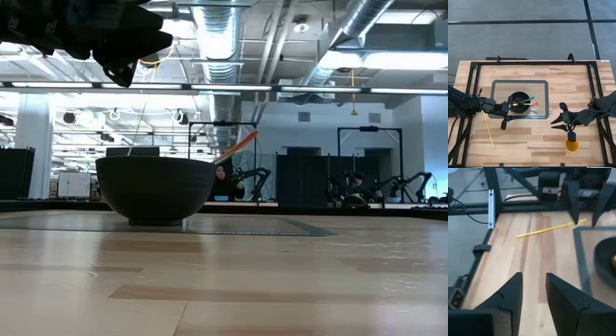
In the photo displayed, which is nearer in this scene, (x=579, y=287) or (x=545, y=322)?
(x=545, y=322)

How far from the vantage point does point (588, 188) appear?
27.8cm

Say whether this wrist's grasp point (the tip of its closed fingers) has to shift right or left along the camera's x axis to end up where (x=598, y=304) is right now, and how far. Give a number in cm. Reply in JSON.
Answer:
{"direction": "right", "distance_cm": 2.5}

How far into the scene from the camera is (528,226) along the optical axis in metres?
0.574

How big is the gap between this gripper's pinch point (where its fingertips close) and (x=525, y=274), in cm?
30.9

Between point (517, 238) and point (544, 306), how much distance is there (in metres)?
0.260

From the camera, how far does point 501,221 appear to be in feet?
1.986

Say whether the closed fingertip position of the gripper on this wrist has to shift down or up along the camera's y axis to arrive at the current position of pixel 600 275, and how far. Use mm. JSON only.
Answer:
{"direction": "down", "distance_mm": 32}

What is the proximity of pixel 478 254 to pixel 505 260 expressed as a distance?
0.094 m

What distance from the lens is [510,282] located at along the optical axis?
0.086 meters

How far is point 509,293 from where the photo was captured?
0.071 metres

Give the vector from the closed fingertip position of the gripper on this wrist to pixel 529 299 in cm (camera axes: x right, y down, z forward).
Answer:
(-0.9, 9.3, 25.3)

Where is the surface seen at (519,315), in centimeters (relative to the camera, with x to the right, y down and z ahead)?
(-0.7, 3.4, 8.2)

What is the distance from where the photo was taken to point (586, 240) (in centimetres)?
50.0

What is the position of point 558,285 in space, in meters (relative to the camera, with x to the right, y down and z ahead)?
(0.014, 0.018, 0.084)

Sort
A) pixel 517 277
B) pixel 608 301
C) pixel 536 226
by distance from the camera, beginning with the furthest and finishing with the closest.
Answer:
pixel 536 226 > pixel 608 301 > pixel 517 277

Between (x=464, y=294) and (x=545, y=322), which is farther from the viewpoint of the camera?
(x=464, y=294)

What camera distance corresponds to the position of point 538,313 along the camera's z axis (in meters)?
0.337

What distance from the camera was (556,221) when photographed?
0.585m

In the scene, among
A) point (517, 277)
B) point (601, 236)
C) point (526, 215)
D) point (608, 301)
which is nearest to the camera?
point (517, 277)

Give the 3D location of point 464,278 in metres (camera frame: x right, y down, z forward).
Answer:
(-0.185, 0.074, 0.404)

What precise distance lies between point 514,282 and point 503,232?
1.593 feet

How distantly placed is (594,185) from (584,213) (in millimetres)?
354

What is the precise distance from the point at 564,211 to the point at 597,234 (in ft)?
0.573

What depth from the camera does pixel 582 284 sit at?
1.270 feet

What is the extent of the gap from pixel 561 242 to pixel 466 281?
1.021 feet

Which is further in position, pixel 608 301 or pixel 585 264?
pixel 585 264
